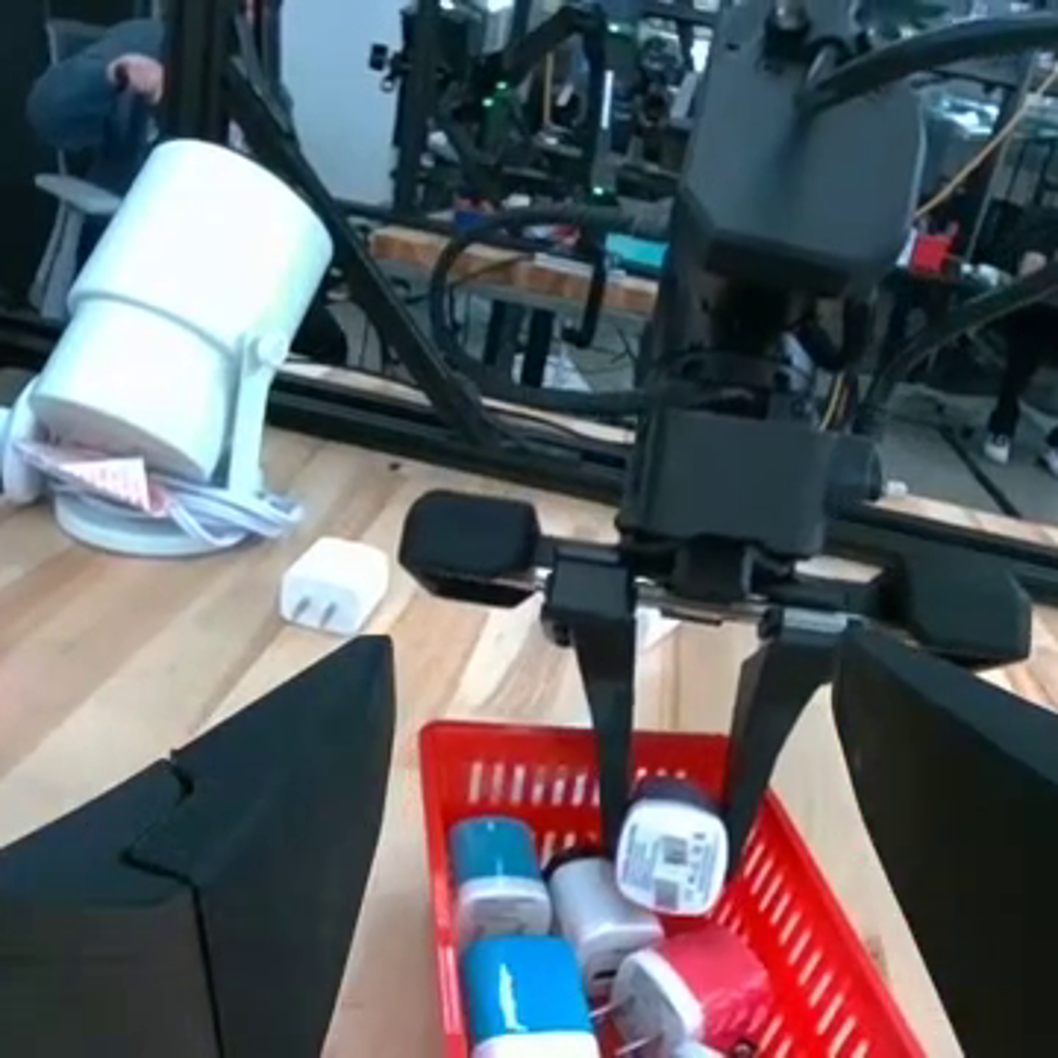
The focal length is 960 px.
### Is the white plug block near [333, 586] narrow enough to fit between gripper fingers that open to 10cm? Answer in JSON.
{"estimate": true}

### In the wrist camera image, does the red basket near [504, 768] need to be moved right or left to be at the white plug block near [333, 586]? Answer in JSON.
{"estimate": "left"}

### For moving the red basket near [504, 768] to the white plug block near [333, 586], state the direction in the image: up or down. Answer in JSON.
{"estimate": "up"}

